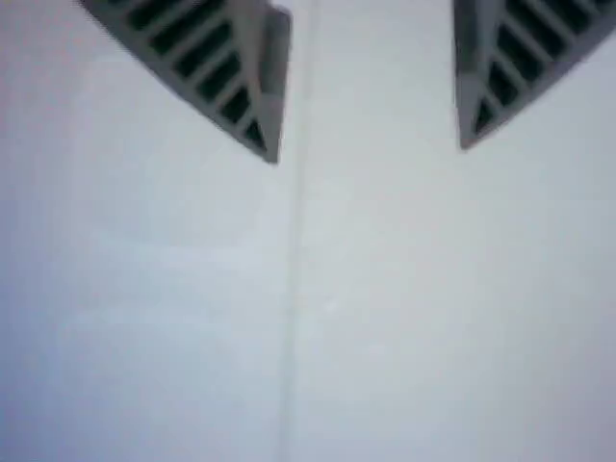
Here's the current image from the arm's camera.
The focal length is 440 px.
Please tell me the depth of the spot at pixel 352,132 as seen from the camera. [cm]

24.6

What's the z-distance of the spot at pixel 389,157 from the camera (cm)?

24.6

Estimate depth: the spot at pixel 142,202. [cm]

25.2

